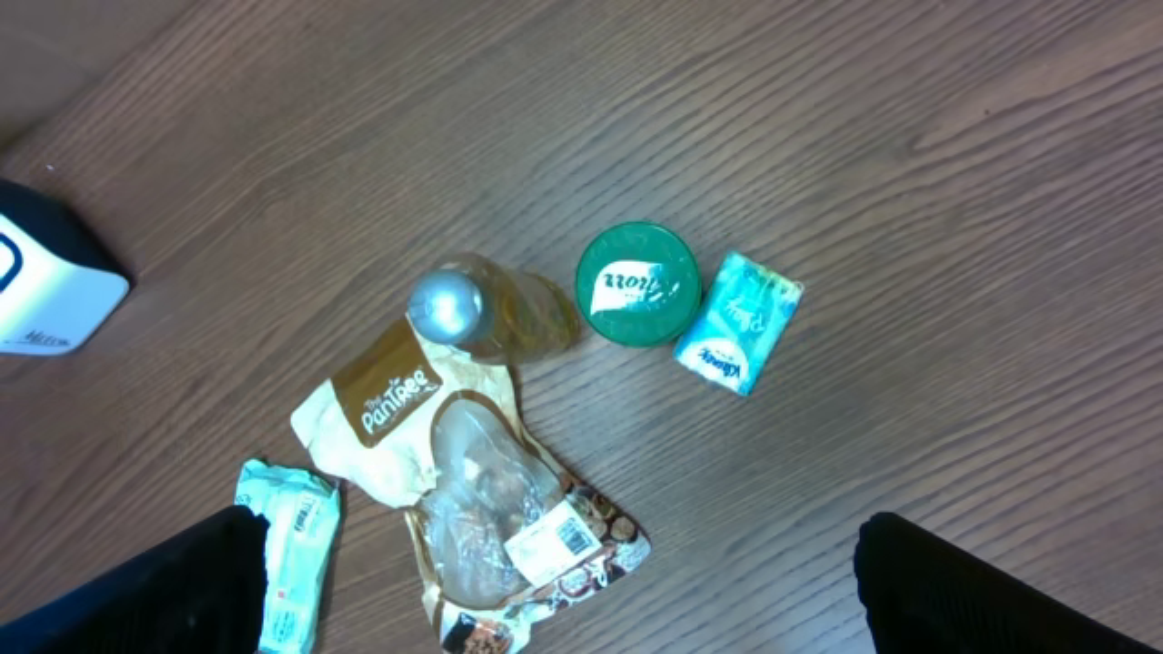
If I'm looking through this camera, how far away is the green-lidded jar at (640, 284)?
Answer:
~299 mm.
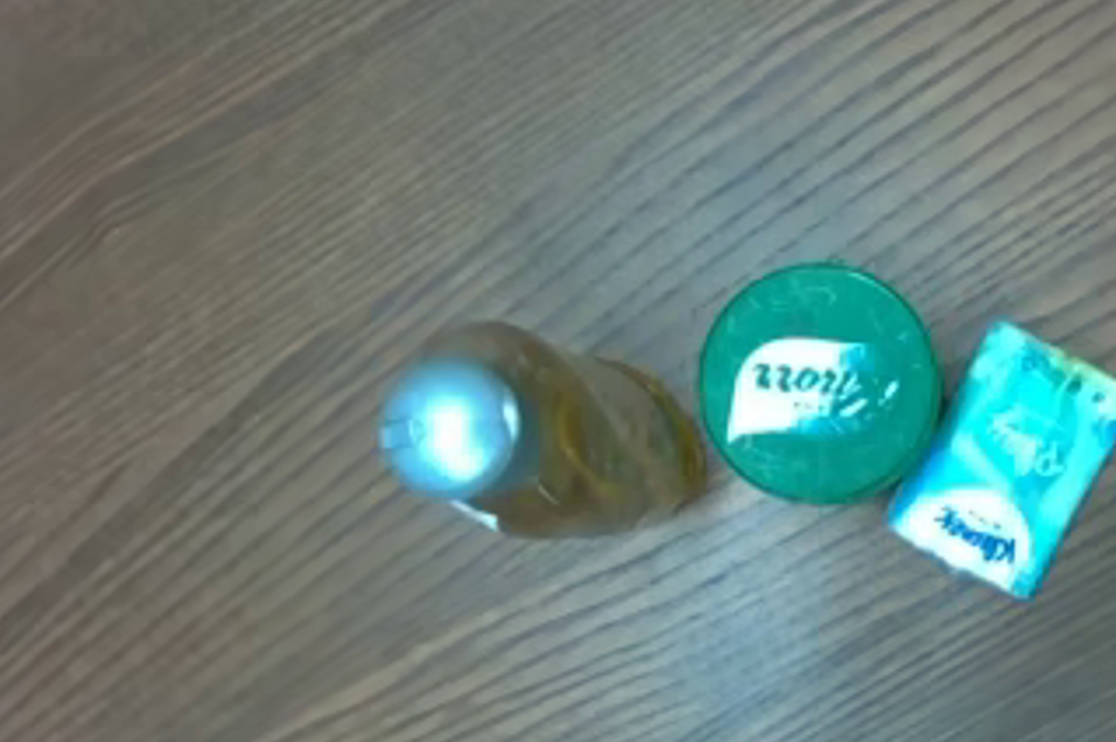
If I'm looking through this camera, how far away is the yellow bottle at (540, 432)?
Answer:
~243 mm.
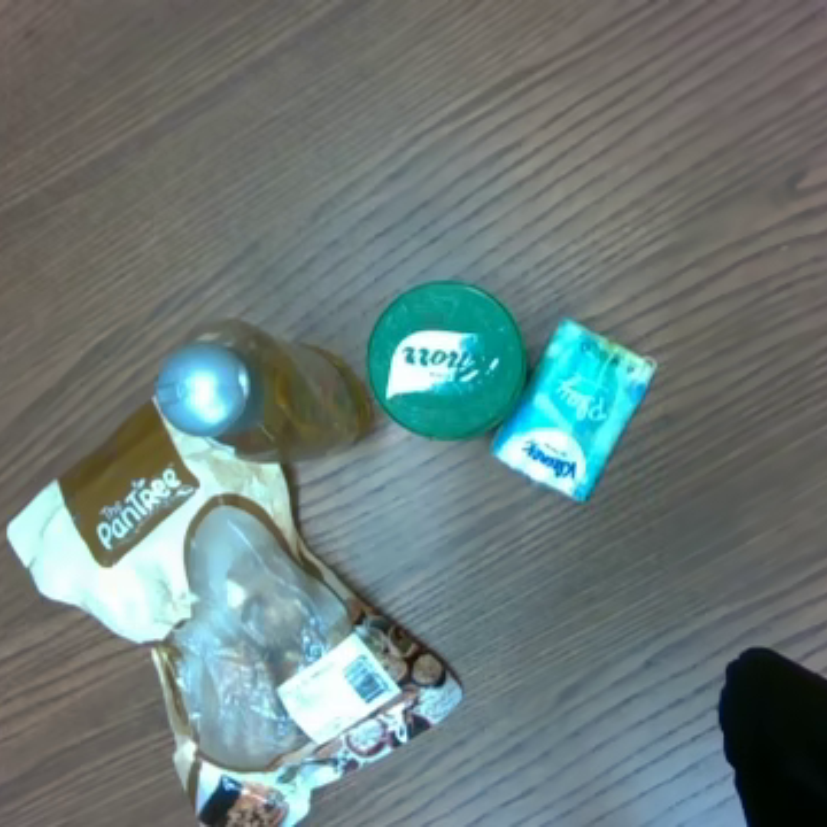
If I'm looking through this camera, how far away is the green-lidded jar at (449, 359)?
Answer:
~299 mm.
